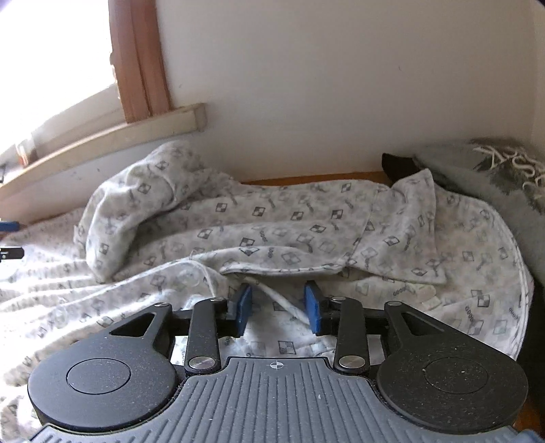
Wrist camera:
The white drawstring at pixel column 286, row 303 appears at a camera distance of 5.5 in.
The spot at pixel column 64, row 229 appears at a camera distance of 11.2 in.
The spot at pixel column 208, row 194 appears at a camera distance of 10.2 in.
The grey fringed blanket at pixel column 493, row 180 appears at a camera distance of 6.6 in.
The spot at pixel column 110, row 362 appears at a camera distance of 2.2 in.
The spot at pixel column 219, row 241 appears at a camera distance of 7.8 in.
